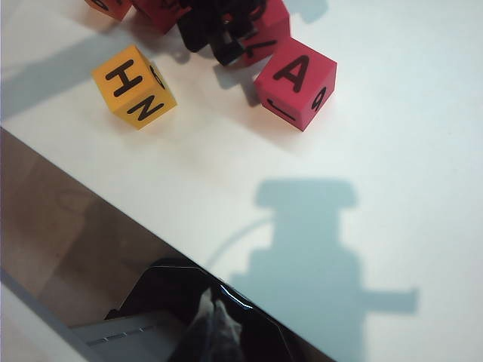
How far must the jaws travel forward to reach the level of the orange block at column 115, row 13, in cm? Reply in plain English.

In the pointing direction, the distance still to close between the jaws and the orange block at column 115, row 13 is 35.7 cm.

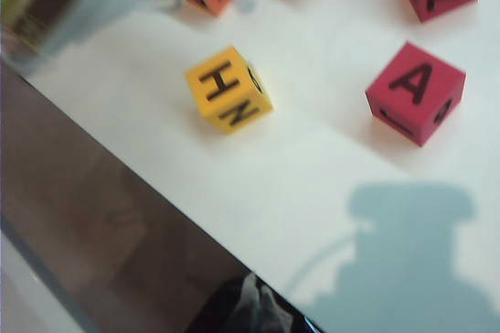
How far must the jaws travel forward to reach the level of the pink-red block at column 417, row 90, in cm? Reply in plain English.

In the pointing direction, the distance still to close between the jaws and the pink-red block at column 417, row 90 is 21.1 cm.

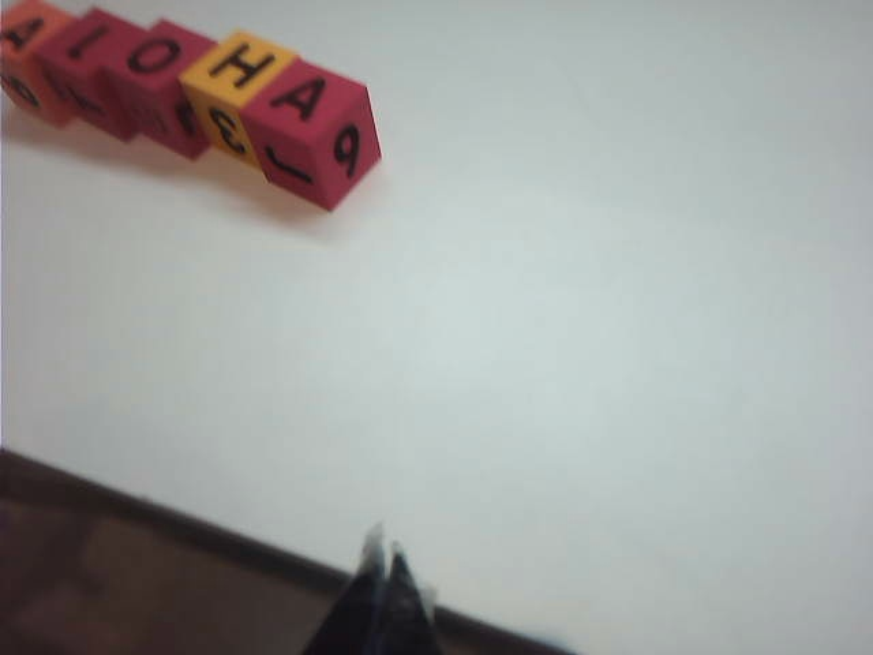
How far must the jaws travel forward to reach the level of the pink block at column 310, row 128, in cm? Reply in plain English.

In the pointing direction, the distance still to close between the jaws and the pink block at column 310, row 128 is 26.4 cm.

